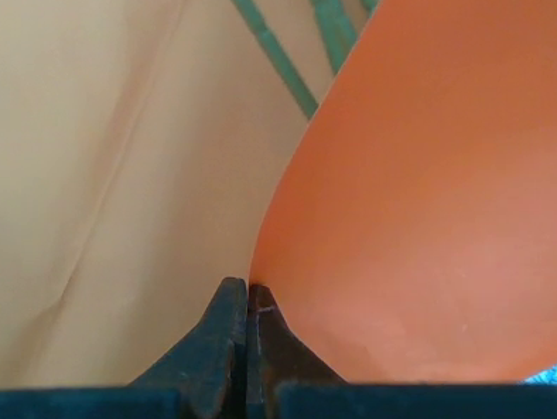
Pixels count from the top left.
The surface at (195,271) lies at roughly 16cm from the camera.
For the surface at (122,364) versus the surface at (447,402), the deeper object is the surface at (122,364).
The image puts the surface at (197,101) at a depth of 17cm.
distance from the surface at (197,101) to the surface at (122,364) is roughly 8cm
